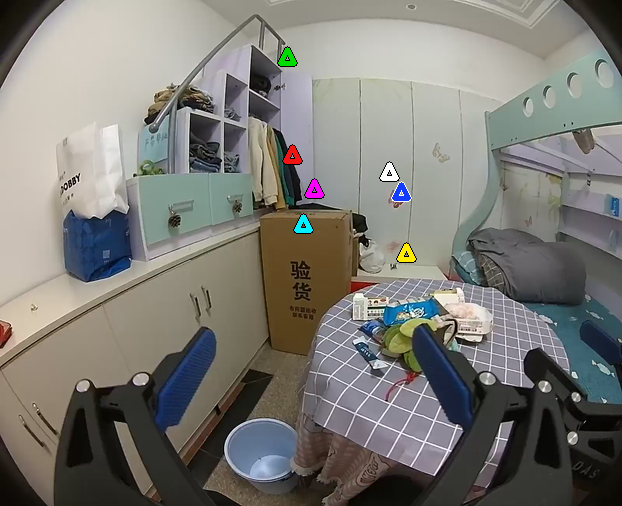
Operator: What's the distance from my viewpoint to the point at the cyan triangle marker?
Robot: In this image, the depth of the point at the cyan triangle marker is roughly 4 feet.
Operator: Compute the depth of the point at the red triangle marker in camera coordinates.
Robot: The point at the red triangle marker has a depth from the camera of 5 feet.
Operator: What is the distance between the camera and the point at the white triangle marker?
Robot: In camera coordinates, the point at the white triangle marker has a depth of 5 feet.
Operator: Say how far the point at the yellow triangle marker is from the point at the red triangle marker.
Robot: Going straight from the point at the yellow triangle marker to the point at the red triangle marker covers 4 feet.
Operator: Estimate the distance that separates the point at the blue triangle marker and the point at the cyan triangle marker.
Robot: Measured point to point, the point at the blue triangle marker and the point at the cyan triangle marker are 3 feet apart.
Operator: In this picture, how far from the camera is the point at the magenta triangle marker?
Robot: The camera's distance to the point at the magenta triangle marker comes out to 6 feet.
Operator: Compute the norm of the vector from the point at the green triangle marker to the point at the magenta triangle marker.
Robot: The vector from the point at the green triangle marker to the point at the magenta triangle marker has a length of 4 feet.
